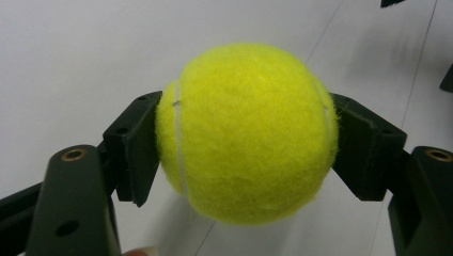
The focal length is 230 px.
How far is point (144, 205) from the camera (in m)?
0.138
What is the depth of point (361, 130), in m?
0.079
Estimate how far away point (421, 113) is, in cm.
19.9
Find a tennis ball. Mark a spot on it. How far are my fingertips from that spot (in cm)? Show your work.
Where the fingertips would meet: at (236, 118), depth: about 10.8 cm
Tennis ball: at (247, 130), depth: about 5.5 cm
Forward = object depth - fingertip depth = 5.5 - 10.8 = -5.3 cm
Right of the fingertips: about 0.0 cm
Down from the fingertips: about 0.5 cm
Straight-line distance = sqrt(forward^2 + right^2 + down^2) = sqrt((-5.3)^2 + 0.0^2 + 0.5^2) = 5.3 cm
